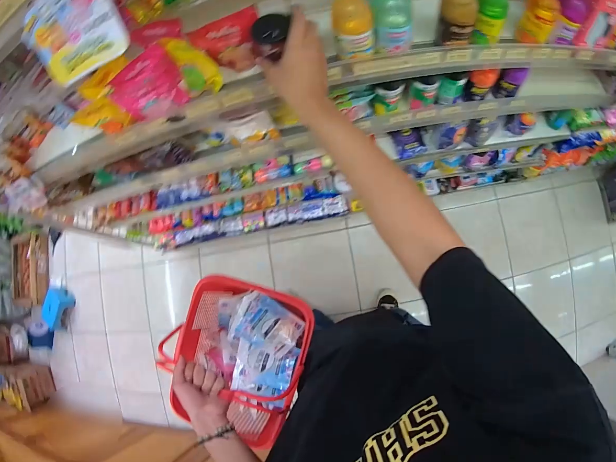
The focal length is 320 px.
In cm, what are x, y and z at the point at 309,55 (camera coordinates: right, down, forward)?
(0.5, -24.9, 40.8)

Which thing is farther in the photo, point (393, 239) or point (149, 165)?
point (149, 165)

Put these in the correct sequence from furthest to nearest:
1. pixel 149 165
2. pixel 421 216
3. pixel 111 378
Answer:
1. pixel 111 378
2. pixel 149 165
3. pixel 421 216

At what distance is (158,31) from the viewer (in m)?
0.494

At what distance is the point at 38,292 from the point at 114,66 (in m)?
2.570

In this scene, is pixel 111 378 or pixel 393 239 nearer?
pixel 393 239

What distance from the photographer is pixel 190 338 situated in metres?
0.734

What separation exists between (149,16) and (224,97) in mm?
697

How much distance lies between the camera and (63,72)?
0.202 m

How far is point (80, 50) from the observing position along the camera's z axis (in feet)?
0.632

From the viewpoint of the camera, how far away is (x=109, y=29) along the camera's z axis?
7.36 inches

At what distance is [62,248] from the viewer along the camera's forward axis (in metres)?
2.138

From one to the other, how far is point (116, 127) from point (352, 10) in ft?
1.625

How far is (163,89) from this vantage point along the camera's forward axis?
465mm

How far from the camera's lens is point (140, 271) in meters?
1.900

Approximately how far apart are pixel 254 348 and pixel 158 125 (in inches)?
20.85

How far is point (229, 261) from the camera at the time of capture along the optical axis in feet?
5.762

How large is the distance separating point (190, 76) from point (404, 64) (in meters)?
0.383

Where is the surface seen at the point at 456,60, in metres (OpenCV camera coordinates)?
(0.269, -0.303, 0.470)

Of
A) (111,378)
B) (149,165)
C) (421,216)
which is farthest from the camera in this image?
(111,378)

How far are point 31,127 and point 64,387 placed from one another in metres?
2.497

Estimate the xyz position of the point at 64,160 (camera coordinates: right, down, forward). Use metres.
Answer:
(-0.662, -0.192, 0.677)
